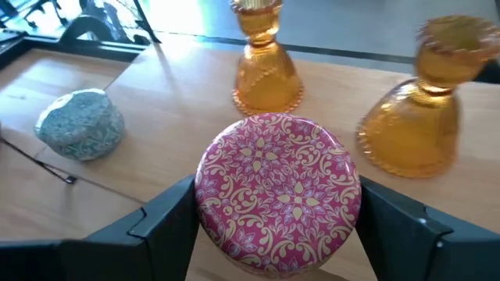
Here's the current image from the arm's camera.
the pink holder at (278, 191) measured width:
0.057 meters
front-most of the pink holder at (278, 191), the blue holder at (80, 123):
the pink holder
spatial distance the pink holder at (278, 191) to the blue holder at (80, 123):
0.186 meters
